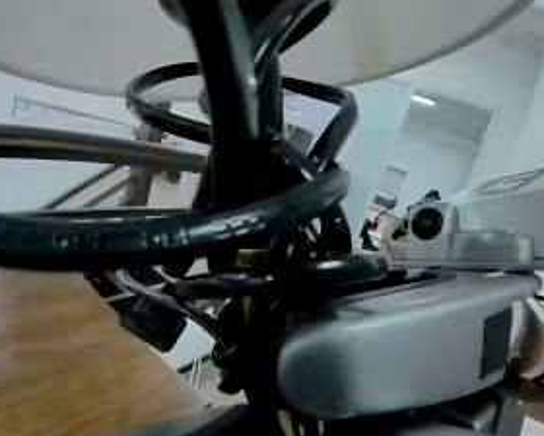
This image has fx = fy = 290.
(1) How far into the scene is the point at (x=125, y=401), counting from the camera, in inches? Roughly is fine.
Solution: 15
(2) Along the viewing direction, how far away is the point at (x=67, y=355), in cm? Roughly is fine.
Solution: 42
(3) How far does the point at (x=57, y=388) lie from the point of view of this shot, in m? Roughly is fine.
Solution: 0.34
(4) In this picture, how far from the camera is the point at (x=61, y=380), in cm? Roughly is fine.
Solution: 36
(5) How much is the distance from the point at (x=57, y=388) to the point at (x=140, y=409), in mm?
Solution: 136
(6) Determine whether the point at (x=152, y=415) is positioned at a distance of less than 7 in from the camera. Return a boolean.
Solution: False
